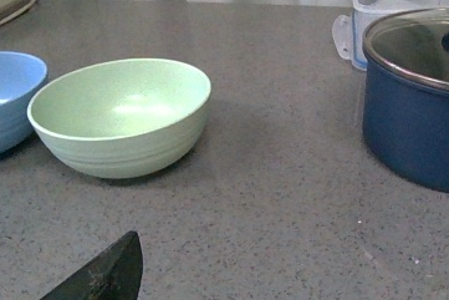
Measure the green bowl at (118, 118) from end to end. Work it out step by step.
Real size: about 12.7 cm
Opposite edges: (29, 118), (205, 118)
Size in the image = 205 - 29 = 176 px
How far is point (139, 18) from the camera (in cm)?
73.4
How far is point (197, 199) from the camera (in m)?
0.365
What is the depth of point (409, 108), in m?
0.353
